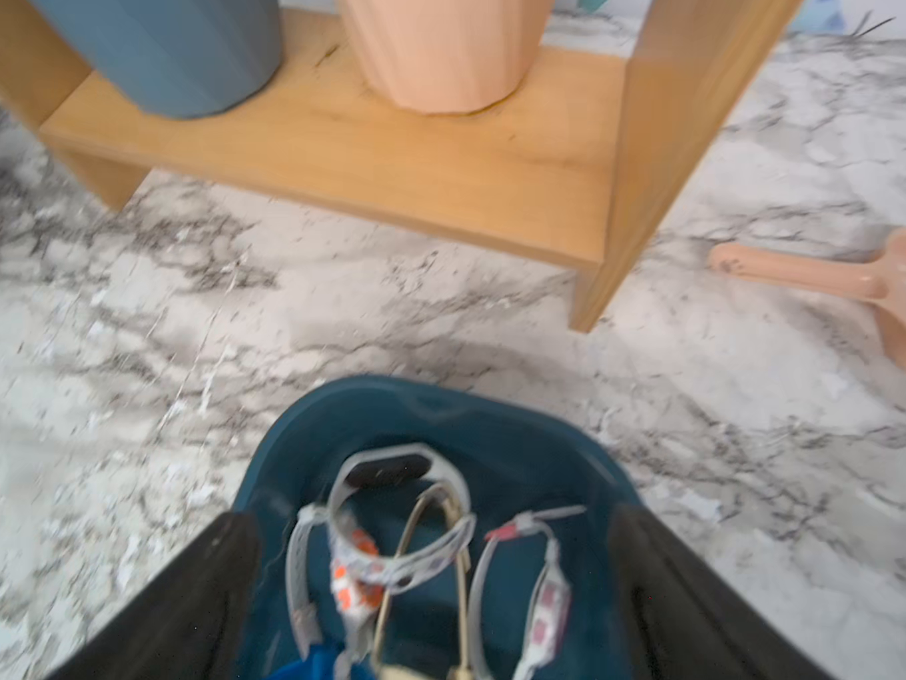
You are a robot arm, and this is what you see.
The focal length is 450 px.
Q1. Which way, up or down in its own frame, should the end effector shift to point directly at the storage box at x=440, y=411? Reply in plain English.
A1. To aim directly at the storage box at x=440, y=411, the end effector must shift, in its own frame, down.

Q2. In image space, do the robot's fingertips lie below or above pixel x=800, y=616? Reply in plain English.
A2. In the photo, the robot's fingertips are above pixel x=800, y=616.

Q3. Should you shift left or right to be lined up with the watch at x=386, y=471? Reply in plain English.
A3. Left, judging by the image.

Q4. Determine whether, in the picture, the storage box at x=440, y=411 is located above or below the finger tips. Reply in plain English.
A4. The storage box at x=440, y=411 appears above the finger tips in the picture.

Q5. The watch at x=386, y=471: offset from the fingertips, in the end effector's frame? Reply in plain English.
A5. The fingertips will meet the watch at x=386, y=471 after a gripper-frame move of 1.7 centimeters to the left, 8.8 centimeters down and 9.6 centimeters forward.

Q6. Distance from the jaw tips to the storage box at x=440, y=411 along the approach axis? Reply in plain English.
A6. Roughly 9.6 centimeters ahead of the tips.

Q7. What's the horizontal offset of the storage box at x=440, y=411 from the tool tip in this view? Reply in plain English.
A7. For the storage box at x=440, y=411: 0.9 centimeters to the right.

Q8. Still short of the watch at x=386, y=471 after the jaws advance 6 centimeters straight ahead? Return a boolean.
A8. true

